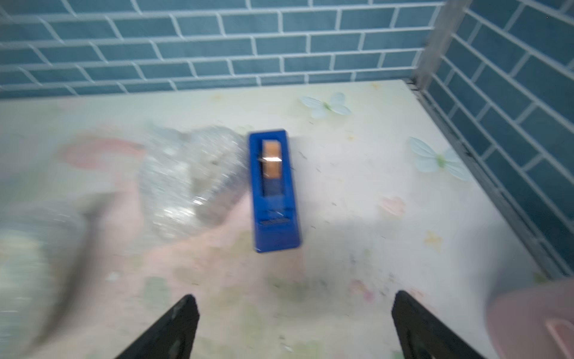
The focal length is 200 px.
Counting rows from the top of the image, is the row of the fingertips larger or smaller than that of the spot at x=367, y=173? Larger
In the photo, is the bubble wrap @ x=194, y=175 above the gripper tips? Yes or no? Yes
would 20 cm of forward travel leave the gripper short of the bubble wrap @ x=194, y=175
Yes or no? No
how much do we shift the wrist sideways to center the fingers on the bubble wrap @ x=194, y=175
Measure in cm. Left 12.1 cm
